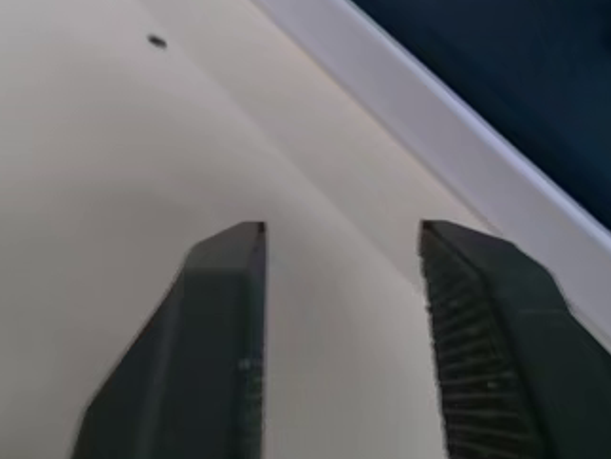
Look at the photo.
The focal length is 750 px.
Q: How far off is the point at <462, 372> from whoever took this picture in inches? A rough figure will do. Digits only.
A: 3
Q: Tell me how far into the scene the point at <583, 367> sits, measured from the camera. Use inches. A rough figure will do. Digits only.
A: 3
Q: how far away is the point at <255, 228> from the camera in this shot
Use inches. A rough figure will do. Digits only.
A: 4
Q: How much distance separates the camera from the point at <452, 228> in inches? A rough figure will do. Digits only.
A: 4
Q: Quick one: depth of the point at <162, 114> in inches? A rough figure will do. Digits only.
A: 6
